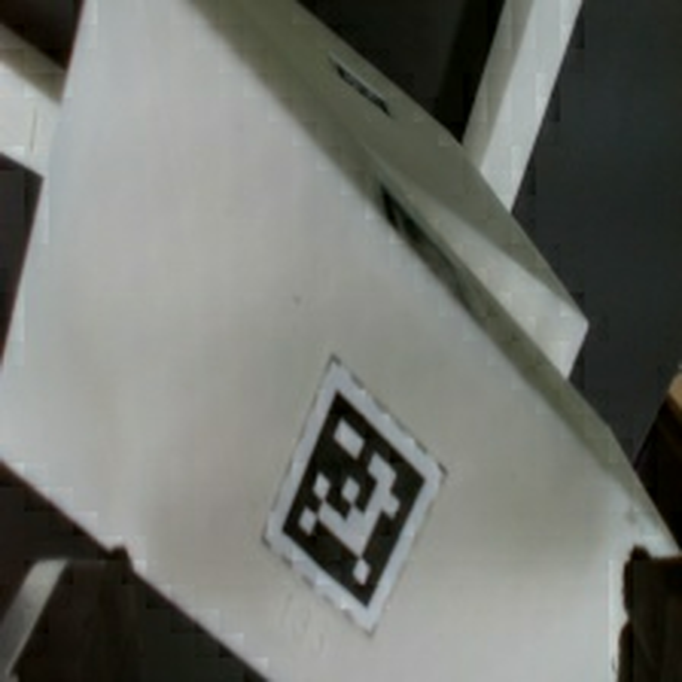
Question: At what distance from the camera does the spot at column 473, row 336 appear? Use m. Just the number.
Answer: 0.083

Question: Using depth, how far is the spot at column 604, row 528 from the spot at column 473, row 336? Use m. Just the number.
Answer: 0.035

Question: Tell me how far into the scene the spot at column 248, row 616 sits, measured from the camera. Use m. Just the number.
Answer: 0.093

